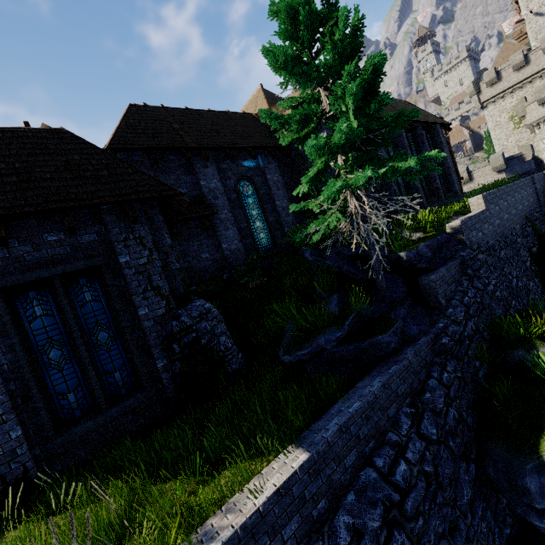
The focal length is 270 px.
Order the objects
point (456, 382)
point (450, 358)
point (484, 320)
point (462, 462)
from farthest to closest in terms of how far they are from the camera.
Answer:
point (484, 320) > point (450, 358) > point (456, 382) > point (462, 462)

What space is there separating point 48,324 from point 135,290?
1.98 m

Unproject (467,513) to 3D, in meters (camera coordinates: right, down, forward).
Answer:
(3.92, 4.85, 5.47)

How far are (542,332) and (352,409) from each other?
19.7ft

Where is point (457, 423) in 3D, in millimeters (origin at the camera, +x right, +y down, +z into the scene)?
(4328, 3532, 6367)

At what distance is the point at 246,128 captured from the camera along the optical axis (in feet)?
49.6

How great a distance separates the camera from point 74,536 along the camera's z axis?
3.15 metres

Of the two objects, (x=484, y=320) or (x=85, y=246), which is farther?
(x=484, y=320)

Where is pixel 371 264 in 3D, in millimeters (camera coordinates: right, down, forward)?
(2816, -230, 7734)

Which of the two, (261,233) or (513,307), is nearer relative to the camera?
(513,307)

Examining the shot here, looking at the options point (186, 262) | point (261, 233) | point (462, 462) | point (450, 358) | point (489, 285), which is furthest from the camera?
point (261, 233)

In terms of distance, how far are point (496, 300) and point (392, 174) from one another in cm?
642

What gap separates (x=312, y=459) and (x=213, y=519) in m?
1.68

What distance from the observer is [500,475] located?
18.4ft

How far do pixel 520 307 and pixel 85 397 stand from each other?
1452 centimetres

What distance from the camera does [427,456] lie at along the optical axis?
537cm

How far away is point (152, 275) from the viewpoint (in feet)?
25.0

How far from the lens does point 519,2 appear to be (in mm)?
42438

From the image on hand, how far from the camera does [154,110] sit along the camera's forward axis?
13086mm

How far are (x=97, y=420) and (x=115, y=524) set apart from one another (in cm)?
308

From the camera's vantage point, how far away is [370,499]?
15.2 feet

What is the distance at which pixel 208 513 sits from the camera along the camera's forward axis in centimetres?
392

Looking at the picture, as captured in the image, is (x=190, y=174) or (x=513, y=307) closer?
(x=513, y=307)
